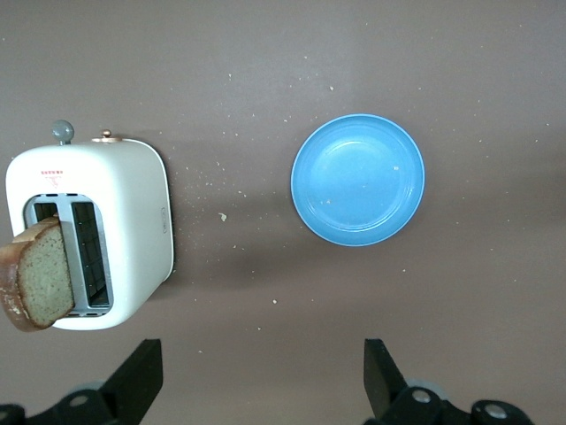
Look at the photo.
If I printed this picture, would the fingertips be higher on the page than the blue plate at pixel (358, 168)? no
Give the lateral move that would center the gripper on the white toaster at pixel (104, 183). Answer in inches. left by 7 inches
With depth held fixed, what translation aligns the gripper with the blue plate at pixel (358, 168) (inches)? right by 5 inches, up by 4 inches
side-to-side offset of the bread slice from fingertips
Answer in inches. left by 10 inches
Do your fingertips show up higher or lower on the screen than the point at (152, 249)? lower
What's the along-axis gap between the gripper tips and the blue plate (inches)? around 15 inches
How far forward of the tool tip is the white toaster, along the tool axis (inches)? around 8 inches
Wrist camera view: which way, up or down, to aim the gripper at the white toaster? up
